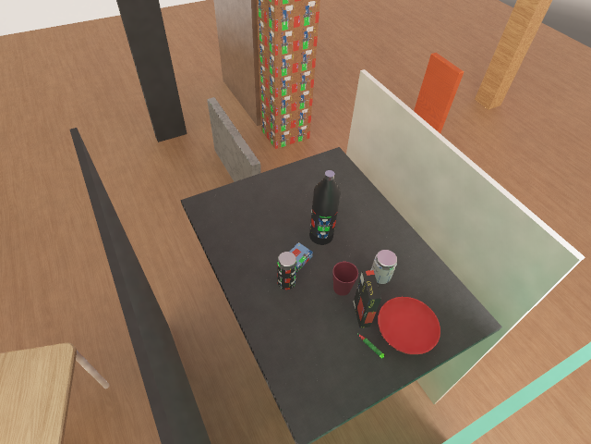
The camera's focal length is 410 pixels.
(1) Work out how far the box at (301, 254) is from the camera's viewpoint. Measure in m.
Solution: Relative to the camera, the box at (301, 254) sits at a depth of 1.40 metres.
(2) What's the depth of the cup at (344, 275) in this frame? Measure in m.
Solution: From where the picture was taken, the cup at (344, 275) is about 1.34 metres away.
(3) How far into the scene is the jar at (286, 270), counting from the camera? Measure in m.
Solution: From the viewpoint of this photo, the jar at (286, 270) is 1.25 metres away.
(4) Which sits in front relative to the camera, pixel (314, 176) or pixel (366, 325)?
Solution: Comparing how far pixel (314, 176) and pixel (366, 325) are from the camera, the nearer is pixel (366, 325).
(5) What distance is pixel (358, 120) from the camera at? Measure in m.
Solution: In this image, the depth of pixel (358, 120) is roughly 1.71 metres.
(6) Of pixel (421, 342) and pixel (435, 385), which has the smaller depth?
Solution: In the comparison between pixel (421, 342) and pixel (435, 385), the closer to the camera is pixel (421, 342).
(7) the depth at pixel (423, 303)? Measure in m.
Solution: Pixel (423, 303) lies at roughly 1.27 metres from the camera.
